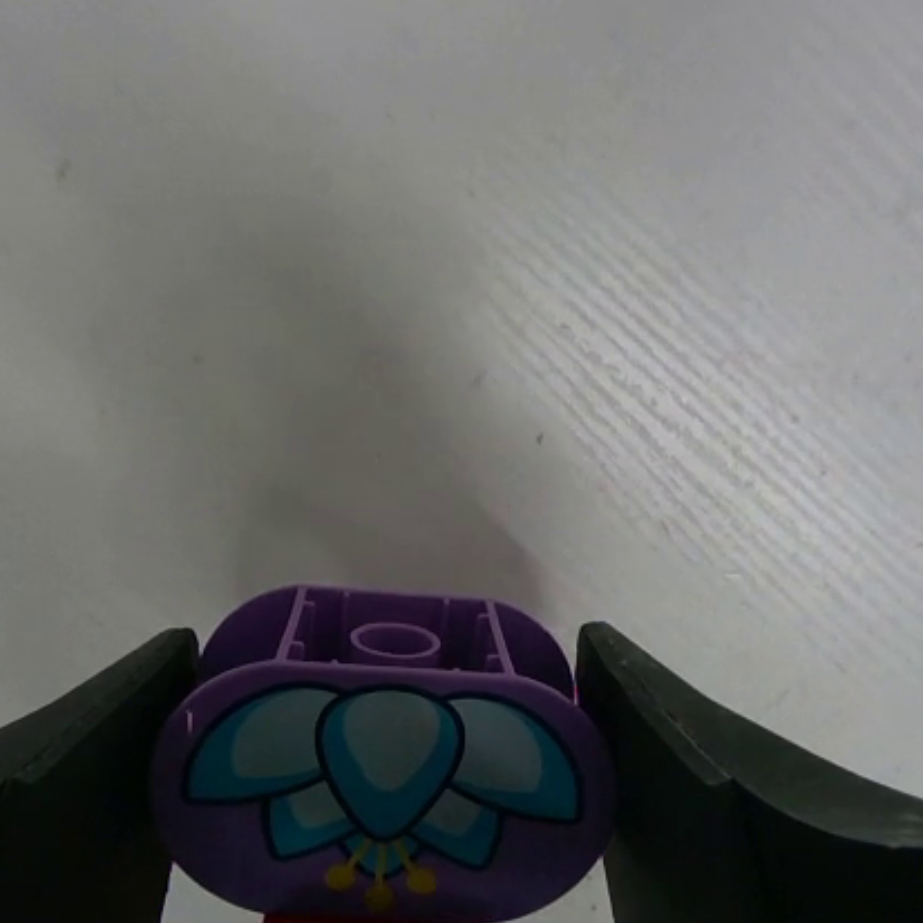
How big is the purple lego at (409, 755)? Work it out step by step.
Physical size ≈ 5.6 cm
Edges: (159, 742), (609, 766)
Size in the image = √((609 - 159)² + (766 - 742)²) = 451 px
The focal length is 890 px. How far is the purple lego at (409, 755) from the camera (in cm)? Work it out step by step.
Depth = focal length × physical size / size in the image = 890 × 5.6 / 451 = 11.1 cm
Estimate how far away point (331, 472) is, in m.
0.164
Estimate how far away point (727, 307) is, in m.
0.156
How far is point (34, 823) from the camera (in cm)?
8.4
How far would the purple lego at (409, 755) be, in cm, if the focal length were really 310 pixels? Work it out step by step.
Depth = focal length × physical size / size in the image = 310 × 5.6 / 451 = 3.8 cm
